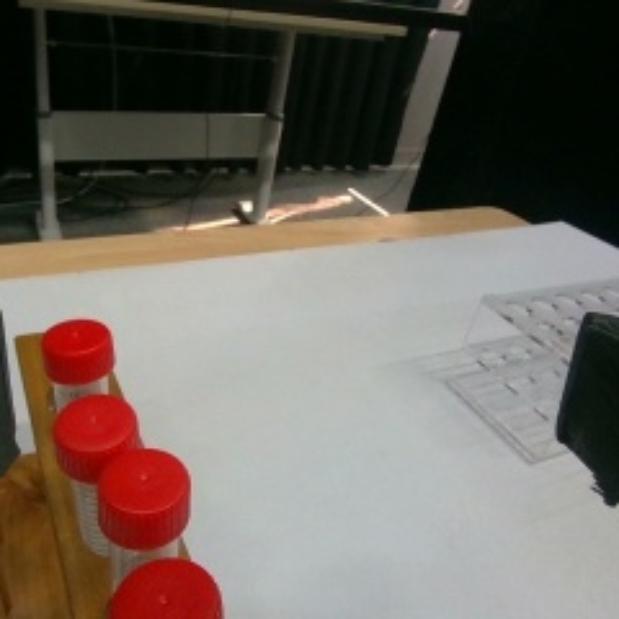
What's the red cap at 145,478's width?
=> Around 19 millimetres, I'd say.
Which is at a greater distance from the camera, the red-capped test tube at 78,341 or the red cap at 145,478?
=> the red-capped test tube
